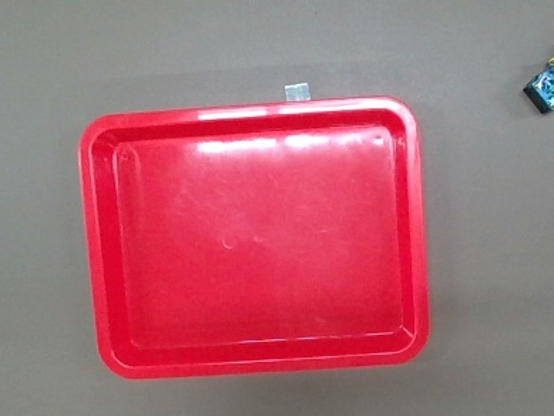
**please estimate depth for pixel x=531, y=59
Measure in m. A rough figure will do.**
About 0.54m.

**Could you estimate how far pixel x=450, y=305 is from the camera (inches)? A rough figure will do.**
About 22in.

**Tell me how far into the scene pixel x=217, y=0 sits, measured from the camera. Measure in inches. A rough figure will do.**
About 22in.

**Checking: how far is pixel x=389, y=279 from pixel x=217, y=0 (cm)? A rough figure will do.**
About 33cm.

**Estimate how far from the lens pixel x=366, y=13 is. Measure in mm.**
About 553mm.

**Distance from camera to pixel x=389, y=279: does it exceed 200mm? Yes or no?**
Yes.

